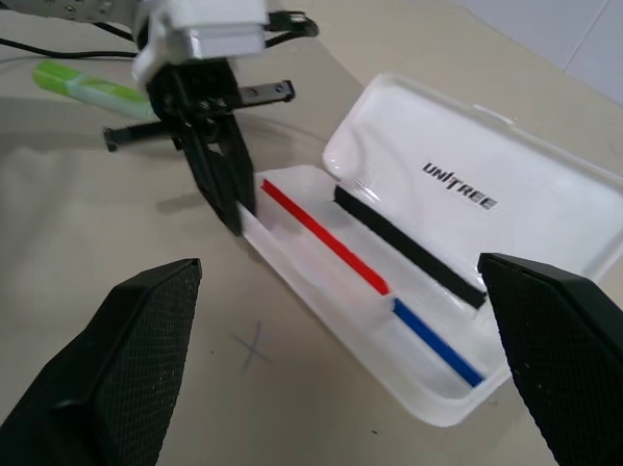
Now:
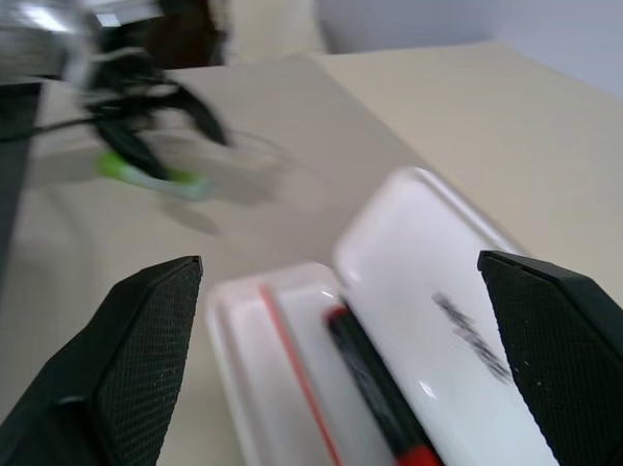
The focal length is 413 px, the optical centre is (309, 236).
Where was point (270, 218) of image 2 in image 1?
hidden
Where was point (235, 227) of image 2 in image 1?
hidden
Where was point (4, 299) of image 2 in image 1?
out of view
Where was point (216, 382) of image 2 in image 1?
hidden
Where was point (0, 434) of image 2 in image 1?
on the gripper
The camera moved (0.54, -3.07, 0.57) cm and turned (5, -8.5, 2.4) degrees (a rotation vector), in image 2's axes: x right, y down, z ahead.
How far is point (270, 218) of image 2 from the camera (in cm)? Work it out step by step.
In image 1: hidden, so can't triangulate
Depth ≈ 34.1 cm
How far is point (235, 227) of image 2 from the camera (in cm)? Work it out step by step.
In image 1: hidden, so can't triangulate
Depth ≈ 33.0 cm
